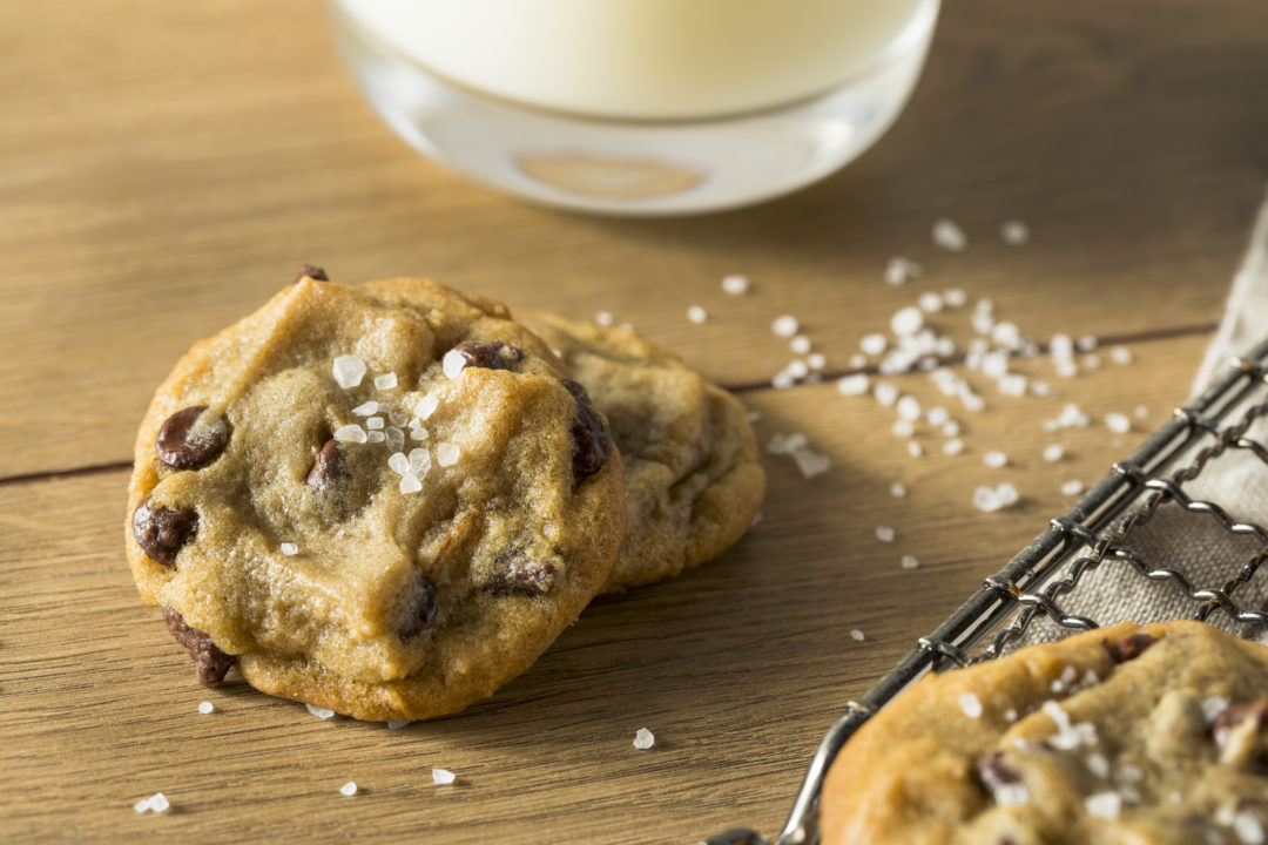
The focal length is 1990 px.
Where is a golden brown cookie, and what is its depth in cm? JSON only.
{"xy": [375, 497], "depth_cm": 27.1}
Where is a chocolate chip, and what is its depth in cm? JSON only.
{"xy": [587, 434], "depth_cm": 27.4}
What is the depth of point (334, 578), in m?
0.262
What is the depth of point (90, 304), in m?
0.345
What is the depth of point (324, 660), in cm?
26.5
